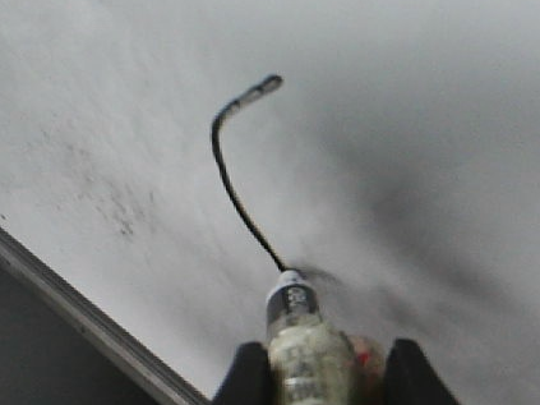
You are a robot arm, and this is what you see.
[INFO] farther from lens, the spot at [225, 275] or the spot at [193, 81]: The spot at [225, 275].
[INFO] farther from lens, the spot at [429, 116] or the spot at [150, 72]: The spot at [150, 72].
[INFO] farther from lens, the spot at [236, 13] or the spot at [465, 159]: The spot at [236, 13].
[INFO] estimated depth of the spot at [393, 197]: 155 millimeters.
